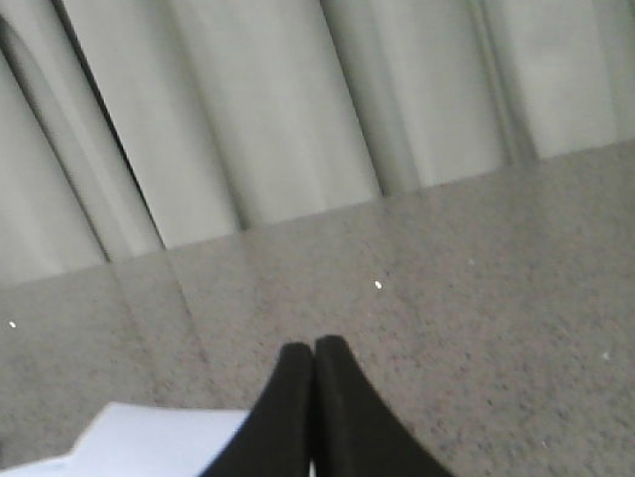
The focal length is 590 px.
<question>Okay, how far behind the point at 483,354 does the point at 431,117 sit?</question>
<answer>276mm</answer>
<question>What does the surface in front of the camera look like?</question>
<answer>Speckled greyish-brown, like stone or terrazzo</answer>
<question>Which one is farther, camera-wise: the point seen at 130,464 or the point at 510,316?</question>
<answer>the point at 510,316</answer>
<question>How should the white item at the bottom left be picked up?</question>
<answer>It looks flat and thin, perhaps like paper, so grip it gently by an edge to avoid creasing it.</answer>
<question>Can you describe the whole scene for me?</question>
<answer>A speckled greyish-brown surface stretches back to pale, vertical folds that look like a curtain. At the bottom there is a dark, pointed shape, probably part of the gripper, with a flat white item beside it on the left.</answer>
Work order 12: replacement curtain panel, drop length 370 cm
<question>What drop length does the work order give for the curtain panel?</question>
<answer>370 cm</answer>
